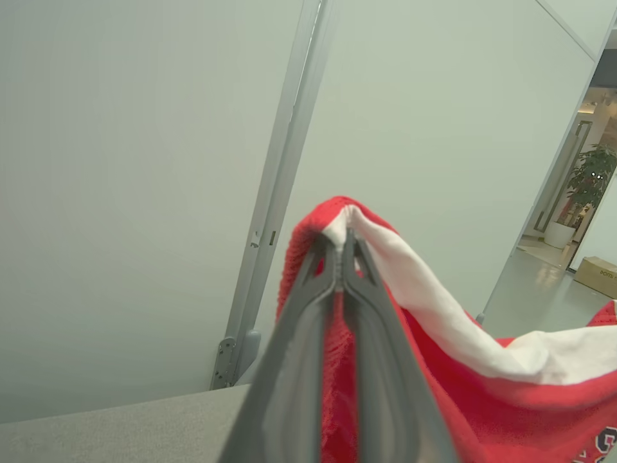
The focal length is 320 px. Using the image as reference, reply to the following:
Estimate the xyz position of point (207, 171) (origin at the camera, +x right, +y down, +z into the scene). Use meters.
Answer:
(-0.180, -0.109, 0.570)

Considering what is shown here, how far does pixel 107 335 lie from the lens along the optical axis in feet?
1.993

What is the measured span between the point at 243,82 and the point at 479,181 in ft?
2.405

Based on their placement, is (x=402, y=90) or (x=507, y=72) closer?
(x=402, y=90)

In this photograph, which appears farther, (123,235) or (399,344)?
(123,235)

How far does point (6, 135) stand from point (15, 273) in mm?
215

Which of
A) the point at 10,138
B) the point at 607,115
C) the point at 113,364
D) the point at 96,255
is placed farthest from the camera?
the point at 607,115

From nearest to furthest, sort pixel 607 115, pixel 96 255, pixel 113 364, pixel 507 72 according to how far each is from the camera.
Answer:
pixel 96 255, pixel 113 364, pixel 507 72, pixel 607 115

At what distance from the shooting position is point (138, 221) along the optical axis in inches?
21.77

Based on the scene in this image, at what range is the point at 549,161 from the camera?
3.353 ft

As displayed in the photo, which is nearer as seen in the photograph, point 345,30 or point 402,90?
point 345,30

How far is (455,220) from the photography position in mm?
929

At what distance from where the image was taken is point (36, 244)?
0.500 metres

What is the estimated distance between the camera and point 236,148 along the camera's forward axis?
22.64 inches

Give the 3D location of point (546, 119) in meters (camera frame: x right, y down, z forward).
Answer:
(0.764, -0.360, 0.934)

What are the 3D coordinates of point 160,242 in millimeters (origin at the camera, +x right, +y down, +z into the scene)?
(-267, 20, 584)

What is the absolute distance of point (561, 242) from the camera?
4.319 metres

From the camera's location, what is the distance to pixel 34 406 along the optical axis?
1.942 ft

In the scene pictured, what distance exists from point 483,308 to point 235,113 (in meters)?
1.169

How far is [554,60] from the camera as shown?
2.783 feet

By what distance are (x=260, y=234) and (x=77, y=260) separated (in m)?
0.317

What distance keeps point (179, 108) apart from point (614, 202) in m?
4.598

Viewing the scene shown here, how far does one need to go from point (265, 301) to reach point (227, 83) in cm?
47.4
